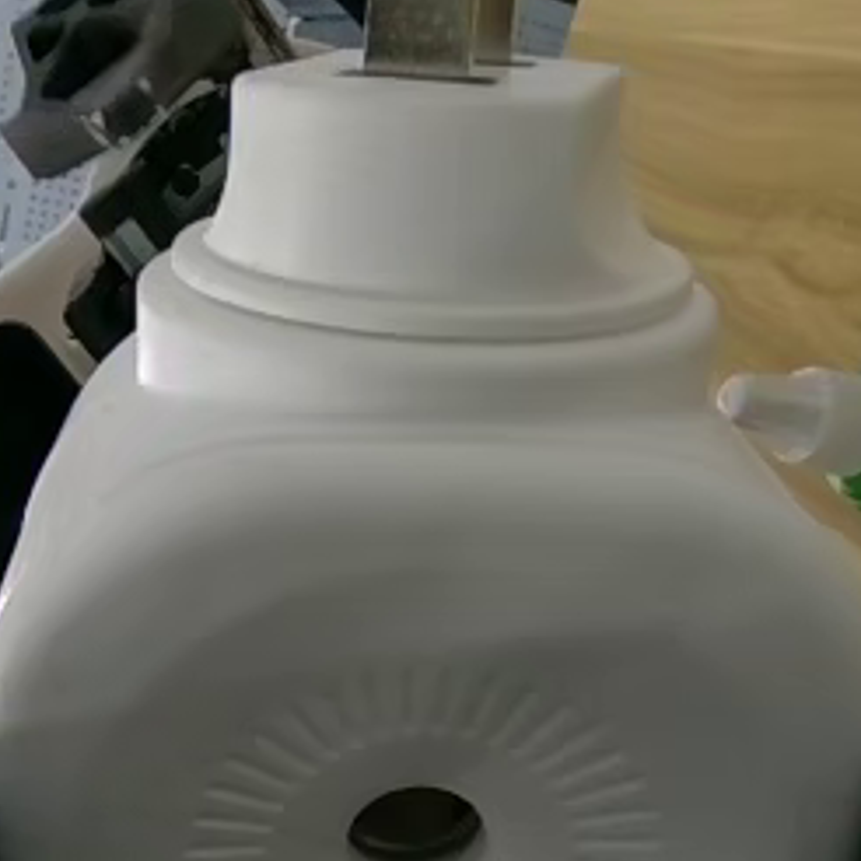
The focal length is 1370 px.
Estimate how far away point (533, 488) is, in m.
0.075
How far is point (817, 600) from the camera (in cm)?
7.7
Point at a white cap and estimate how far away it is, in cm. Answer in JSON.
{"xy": [824, 421], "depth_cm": 38.1}
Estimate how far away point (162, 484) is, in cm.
7.6
